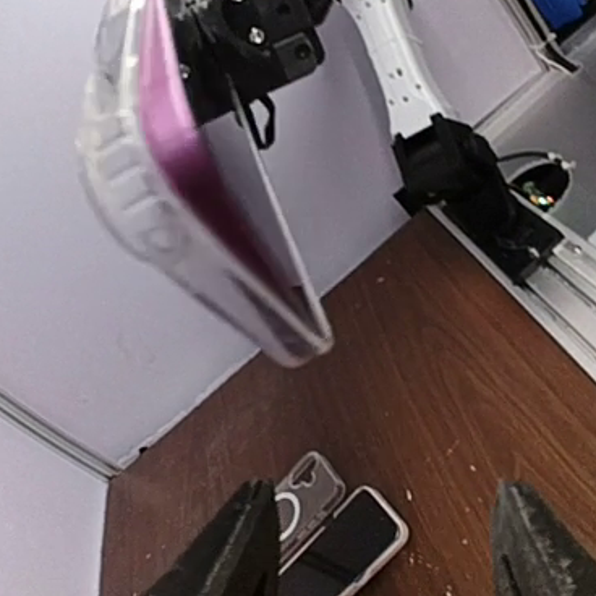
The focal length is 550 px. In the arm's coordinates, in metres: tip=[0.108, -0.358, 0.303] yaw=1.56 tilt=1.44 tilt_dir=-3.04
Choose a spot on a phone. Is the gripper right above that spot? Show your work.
Phone: at (180, 143)
Going straight down, the gripper lands: right of the image
Gap right in the image ≈ 0.017 m, after correcting for the viewing angle (in raw pixels, the point is left of the landing spot)
Gap up in the image ≈ 0.020 m
Image right, in the arm's axes = (cos(yaw), sin(yaw)) = (cos(1.56), sin(1.56)) = (0.011, 1.000)
Image up, in the arm's axes = (-sin(yaw), cos(yaw)) = (-1.000, 0.011)
Move = gap right × image right + gap up × image up = 0.017 × (0.011, 1.000) + 0.020 × (-1.000, 0.011) = (-0.020, 0.017) m
Target = tip + move = (0.108, -0.358) + (-0.020, 0.017) = (0.088, -0.341) m
Length of the move = √((-0.020)² + 0.017²) = 0.026 m
Lined up (within 0.02 m)? 0.026 ≥ 0.02, so no
